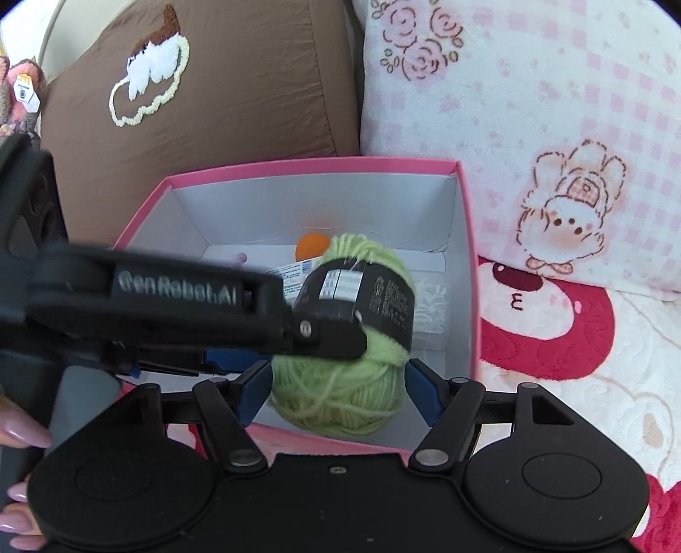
> Along the camera's depth axis, how much farther is the point at (396,112) than the point at (474,328)? Tell me briefly.
Close to 77 millimeters.
> Are the camera and the point at (578,407) more than 100 millimeters apart? Yes or no?
Yes
> Range to the point at (303,211)? Tell me briefly.
Depth: 289 millimeters.
> Depth reading at the point at (217,166)? Tell me briefly.
That's 272 millimeters.
> Give the depth of the point at (311,121) relative to the camera. Tell me briefly.
242 millimeters, roughly.
